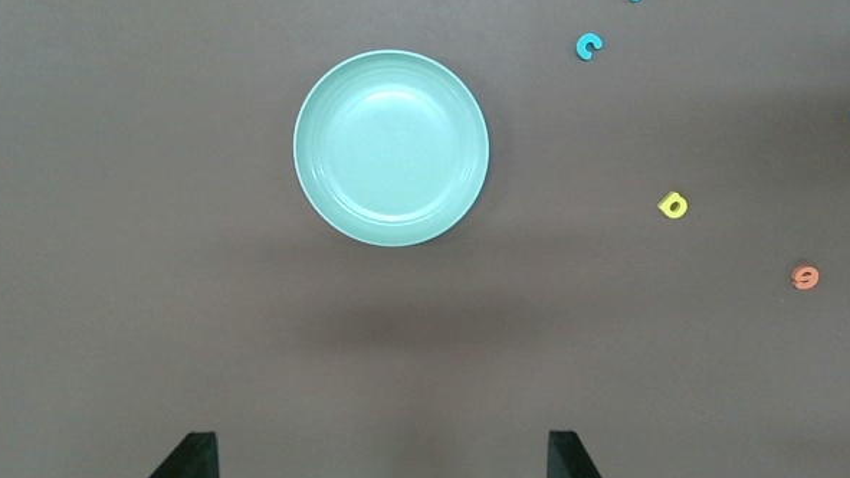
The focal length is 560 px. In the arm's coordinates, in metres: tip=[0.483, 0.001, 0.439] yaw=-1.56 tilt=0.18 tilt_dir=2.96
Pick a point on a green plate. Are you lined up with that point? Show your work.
Green plate: at (391, 140)
Going straight down, the gripper lands at: (424, 180)
Gap right in the picture ≈ -0.034 m
Gap up in the picture ≈ 0.042 m
Picture right, in the arm's axes = (cos(yaw), sin(yaw)) = (cos(-1.56), sin(-1.56)) = (0.011, -1.000)
Picture up, in the arm's axes = (-sin(yaw), cos(yaw)) = (1.000, 0.011)
Move = gap right × picture right + gap up × picture up = -0.034 × (0.011, -1.000) + 0.042 × (1.000, 0.011) = (0.042, 0.034) m
New position = tip + move = (0.483, 0.001) + (0.042, 0.034) = (0.525, 0.035) m
Length of the move = √(0.042² + 0.034²) = 0.054 m
Lined up (within 0.02 m)? 0.054 ≥ 0.02, so no
